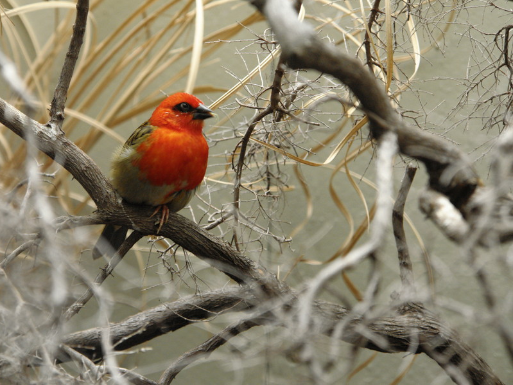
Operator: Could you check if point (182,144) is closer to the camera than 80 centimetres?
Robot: yes
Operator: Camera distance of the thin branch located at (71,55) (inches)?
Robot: 17.7 inches
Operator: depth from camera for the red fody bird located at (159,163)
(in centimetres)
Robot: 51.4 centimetres
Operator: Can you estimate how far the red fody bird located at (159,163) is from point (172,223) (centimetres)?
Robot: 4.6 centimetres
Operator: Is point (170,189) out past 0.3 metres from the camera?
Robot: yes
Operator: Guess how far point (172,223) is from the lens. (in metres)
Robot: 0.492 metres
